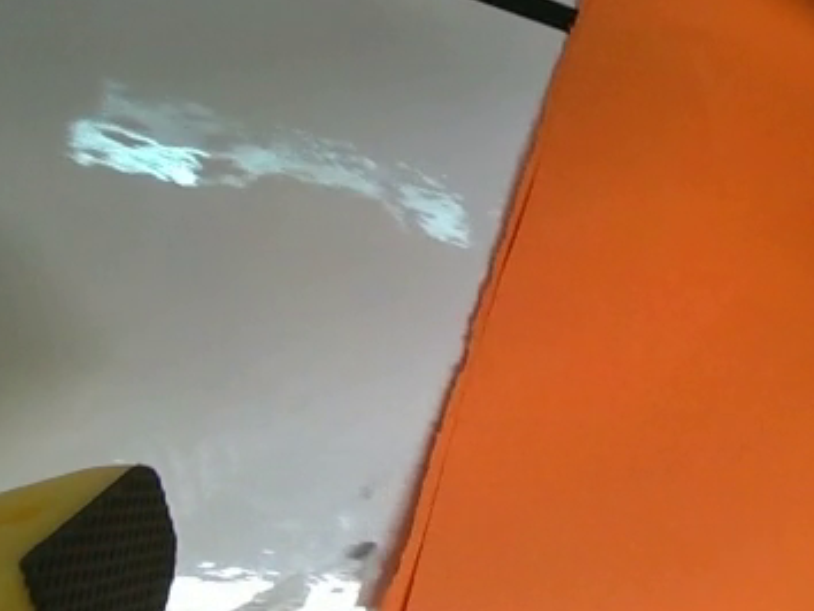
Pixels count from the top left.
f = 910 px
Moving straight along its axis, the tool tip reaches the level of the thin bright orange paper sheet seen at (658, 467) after 2.1 in.
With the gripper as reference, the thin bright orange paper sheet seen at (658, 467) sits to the right.
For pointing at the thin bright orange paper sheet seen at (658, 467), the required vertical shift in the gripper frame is down.
